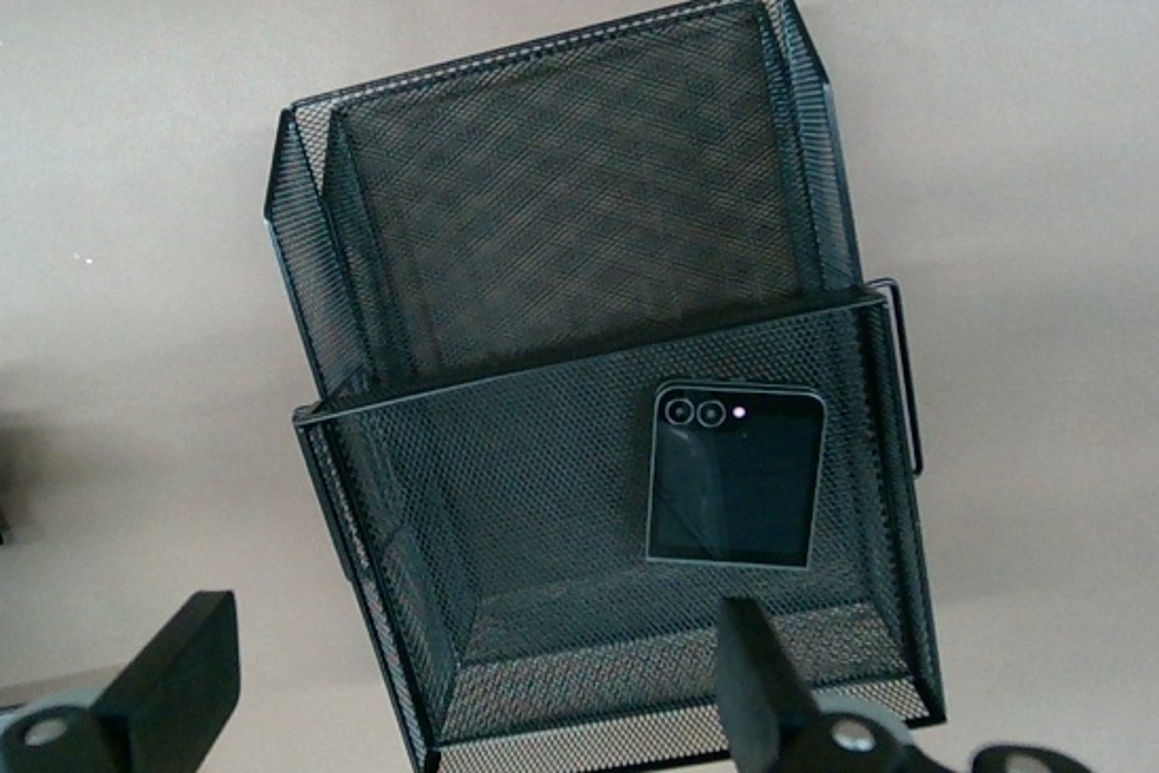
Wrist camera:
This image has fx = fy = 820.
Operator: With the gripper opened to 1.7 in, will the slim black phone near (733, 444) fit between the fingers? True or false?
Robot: False
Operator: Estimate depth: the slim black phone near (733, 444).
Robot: 34.5 cm
